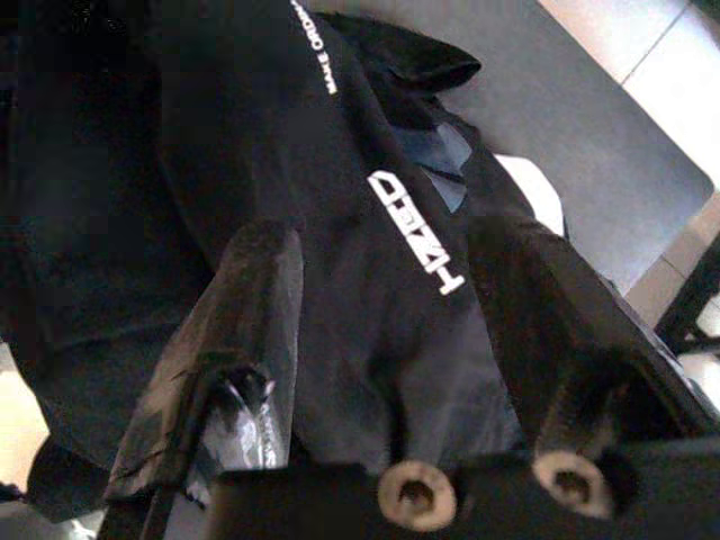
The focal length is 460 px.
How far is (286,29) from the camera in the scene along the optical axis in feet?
0.836

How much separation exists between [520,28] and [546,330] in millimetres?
388

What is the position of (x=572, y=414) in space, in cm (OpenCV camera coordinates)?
(3.2, 2.2, 6.5)

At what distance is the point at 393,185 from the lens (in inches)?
10.49

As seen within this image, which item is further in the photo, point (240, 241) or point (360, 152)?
point (360, 152)

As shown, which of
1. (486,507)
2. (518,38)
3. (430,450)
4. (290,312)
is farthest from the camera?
(518,38)

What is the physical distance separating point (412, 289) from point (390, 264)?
1.8 centimetres

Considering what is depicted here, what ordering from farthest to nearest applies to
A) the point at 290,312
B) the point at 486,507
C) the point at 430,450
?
1. the point at 430,450
2. the point at 290,312
3. the point at 486,507

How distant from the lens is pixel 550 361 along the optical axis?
6.7 cm

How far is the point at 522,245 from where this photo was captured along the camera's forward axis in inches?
3.08

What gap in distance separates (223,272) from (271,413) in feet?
0.080

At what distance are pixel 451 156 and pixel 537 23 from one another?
0.163 meters

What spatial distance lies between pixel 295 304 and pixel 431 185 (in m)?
0.208

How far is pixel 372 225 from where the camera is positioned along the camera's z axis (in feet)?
0.840

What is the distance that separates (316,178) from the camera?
0.823 feet

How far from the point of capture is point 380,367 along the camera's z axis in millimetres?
236

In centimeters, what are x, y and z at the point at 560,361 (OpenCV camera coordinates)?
(3.0, 1.4, 6.4)

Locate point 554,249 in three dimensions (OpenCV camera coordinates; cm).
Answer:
(3.3, -0.3, 7.5)

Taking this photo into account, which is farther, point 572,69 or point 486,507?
point 572,69

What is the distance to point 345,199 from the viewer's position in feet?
0.838

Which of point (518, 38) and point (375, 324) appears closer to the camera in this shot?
point (375, 324)

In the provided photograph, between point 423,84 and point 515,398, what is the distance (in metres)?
0.315

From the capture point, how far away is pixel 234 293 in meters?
0.070
